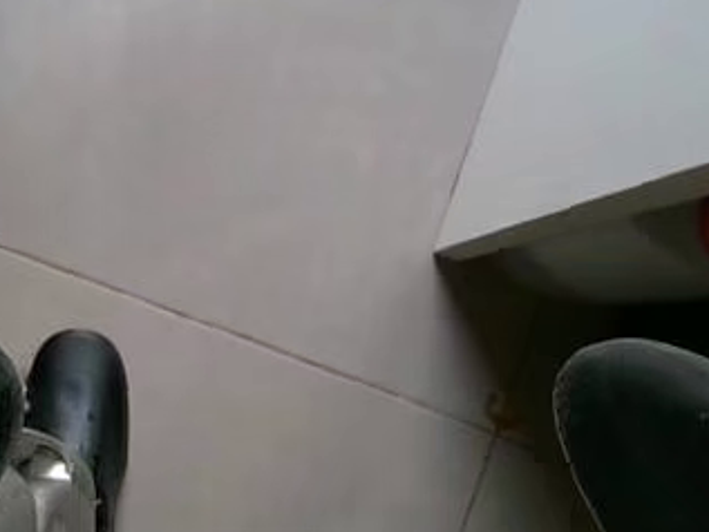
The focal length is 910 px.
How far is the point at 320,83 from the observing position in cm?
68.0

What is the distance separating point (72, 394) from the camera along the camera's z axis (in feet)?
1.95

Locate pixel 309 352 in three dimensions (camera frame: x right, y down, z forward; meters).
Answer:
(-0.034, 0.063, 0.664)

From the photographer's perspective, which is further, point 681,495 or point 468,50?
point 468,50

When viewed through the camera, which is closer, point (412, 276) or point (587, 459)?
point (587, 459)

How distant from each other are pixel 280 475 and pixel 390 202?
216mm

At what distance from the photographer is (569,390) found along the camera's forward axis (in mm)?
110

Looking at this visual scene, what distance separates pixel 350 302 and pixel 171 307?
13.1cm

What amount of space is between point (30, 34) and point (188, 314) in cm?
24.1

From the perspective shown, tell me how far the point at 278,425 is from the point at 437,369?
0.12m

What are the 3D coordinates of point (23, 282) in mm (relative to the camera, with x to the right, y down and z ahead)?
(-242, 13, 636)

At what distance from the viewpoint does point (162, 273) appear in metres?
0.65

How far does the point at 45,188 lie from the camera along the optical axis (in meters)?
0.64

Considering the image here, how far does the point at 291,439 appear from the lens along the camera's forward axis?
25.81 inches

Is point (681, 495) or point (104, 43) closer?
point (681, 495)

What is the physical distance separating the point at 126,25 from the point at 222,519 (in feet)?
1.22

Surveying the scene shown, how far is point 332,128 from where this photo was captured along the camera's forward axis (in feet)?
2.23

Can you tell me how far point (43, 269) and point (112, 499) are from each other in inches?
6.86

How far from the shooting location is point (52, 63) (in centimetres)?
65.0

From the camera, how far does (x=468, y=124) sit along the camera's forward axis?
69.4 centimetres

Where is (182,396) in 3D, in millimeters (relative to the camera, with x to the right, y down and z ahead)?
(-126, 96, 648)
